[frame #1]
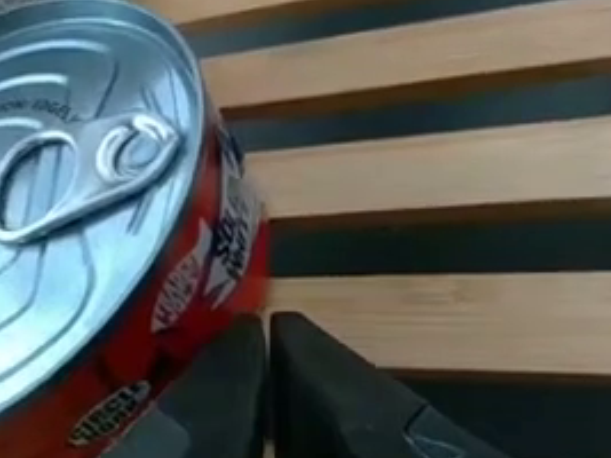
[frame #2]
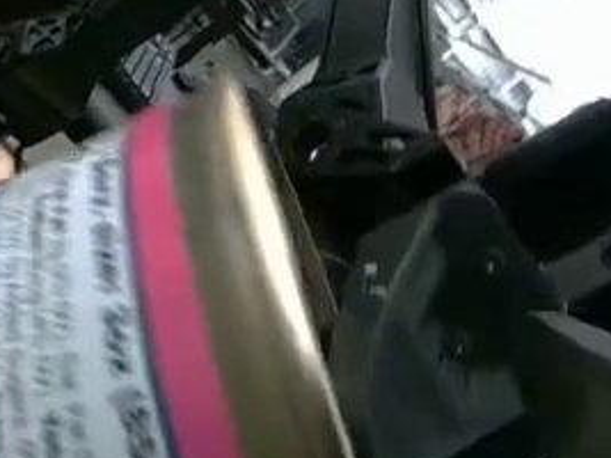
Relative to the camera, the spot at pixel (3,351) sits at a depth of 6.7 centimeters.
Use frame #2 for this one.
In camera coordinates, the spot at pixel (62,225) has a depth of 7.5 centimeters.
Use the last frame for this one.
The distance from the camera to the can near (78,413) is 6.4 centimeters.
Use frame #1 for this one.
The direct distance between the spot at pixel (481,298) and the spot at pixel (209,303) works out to 3.8 centimeters.
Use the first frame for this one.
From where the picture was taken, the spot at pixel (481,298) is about 10.9 centimeters away.
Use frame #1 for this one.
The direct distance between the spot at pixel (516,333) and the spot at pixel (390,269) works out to 2.8 centimeters.
